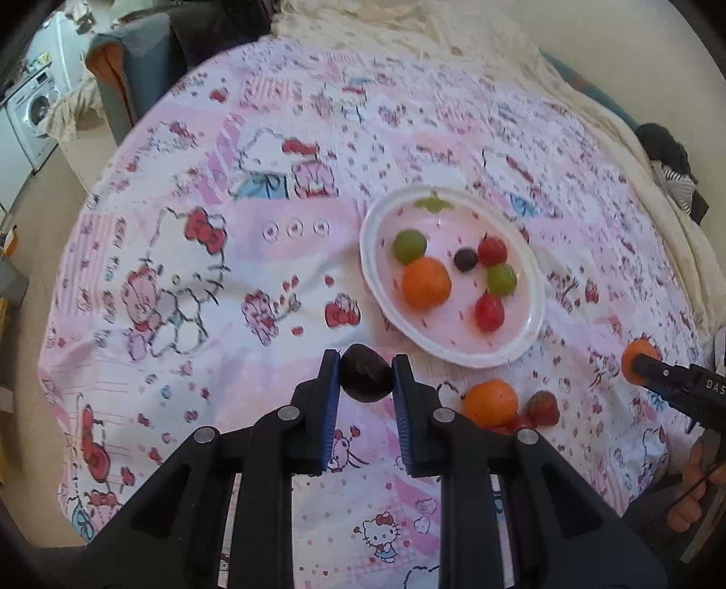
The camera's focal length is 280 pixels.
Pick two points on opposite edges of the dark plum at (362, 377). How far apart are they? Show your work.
True span ≈ 2.3 cm
Opposite edges: (349, 396), (380, 355)
Span in the image = √((380 - 349)² + (396 - 355)²) = 51 px
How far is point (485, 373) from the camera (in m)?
0.22
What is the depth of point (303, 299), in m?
0.22
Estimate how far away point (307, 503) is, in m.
0.14
